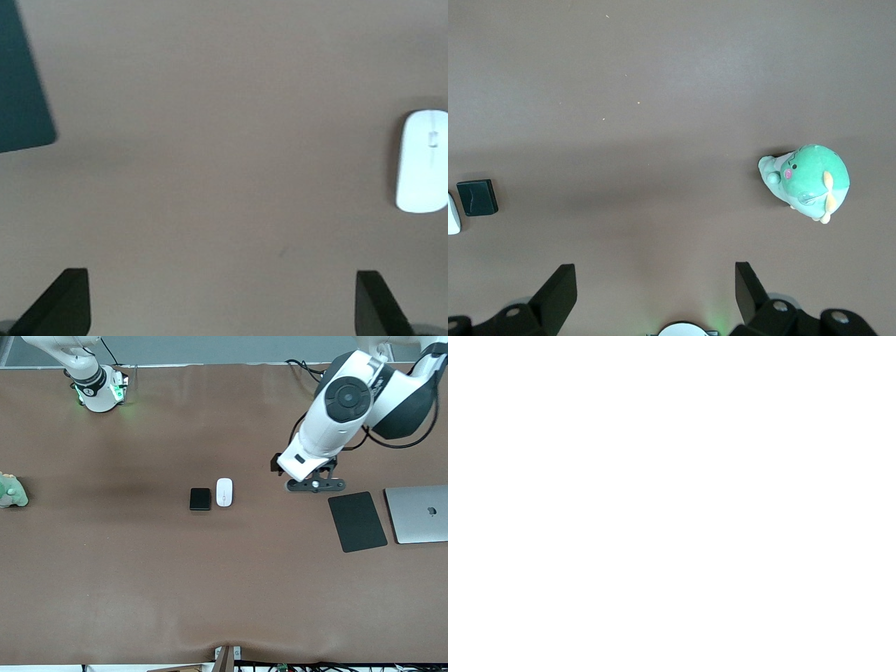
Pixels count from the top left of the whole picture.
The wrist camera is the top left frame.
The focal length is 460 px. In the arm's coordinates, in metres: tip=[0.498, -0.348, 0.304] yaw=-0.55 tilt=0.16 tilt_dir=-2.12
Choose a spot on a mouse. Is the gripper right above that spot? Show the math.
Mouse: at (427, 160)
Spot straight below the gripper: (239, 110)
Error right in the picture ≈ 0.187 m
Error up in the picture ≈ -0.050 m
Picture right, in the arm's axes = (cos(yaw), sin(yaw)) = (cos(-0.55), sin(-0.55)) = (0.853, -0.523)
Picture up, in the arm's axes = (-sin(yaw), cos(yaw)) = (0.523, 0.853)
Move = error right × picture right + error up × picture up = 0.187 × (0.853, -0.523) + (-0.050) × (0.523, 0.853) = (0.133, -0.140) m
Target = tip + move = (0.498, -0.348) + (0.133, -0.140) = (0.631, -0.488) m
Length of the move = √(0.133² + (-0.140)²) = 0.193 m
Lined up (within 0.02 m)? 0.193 ≥ 0.02, so no
